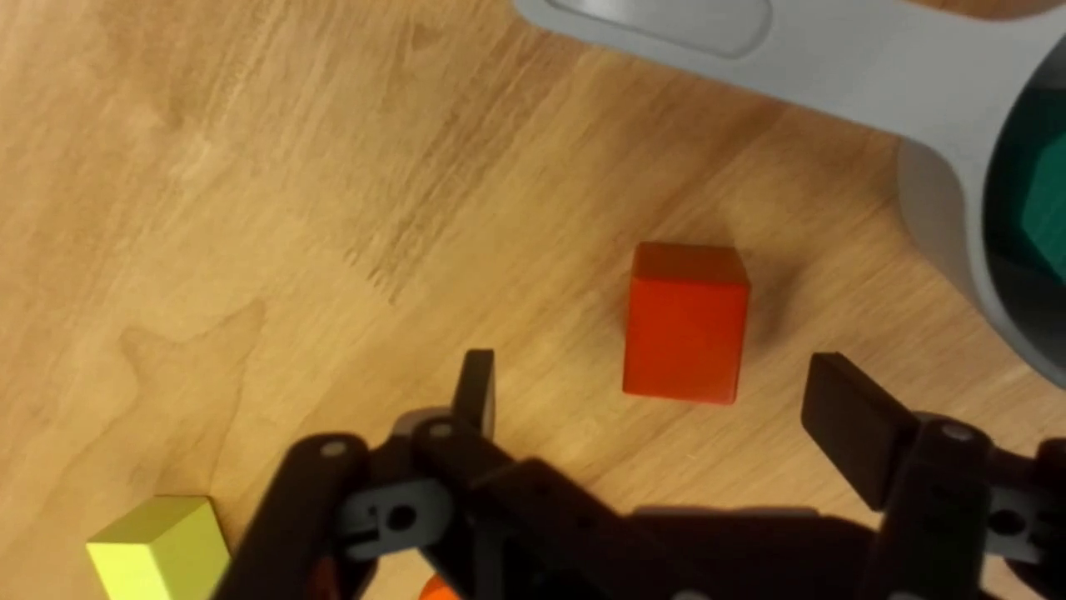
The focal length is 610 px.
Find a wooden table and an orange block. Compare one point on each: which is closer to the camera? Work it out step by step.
Wooden table: at (333, 209), depth ~ 19.2 cm
Orange block: at (685, 333), depth ~ 14.7 cm
Depths: 14.7 < 19.2
Closer to the camera: orange block
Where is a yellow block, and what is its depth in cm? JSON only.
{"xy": [162, 550], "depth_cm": 22.3}
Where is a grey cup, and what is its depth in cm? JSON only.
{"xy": [937, 200], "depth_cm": 12.1}
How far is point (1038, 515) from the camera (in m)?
0.11
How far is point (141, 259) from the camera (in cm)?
21.2
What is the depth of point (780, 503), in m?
0.20
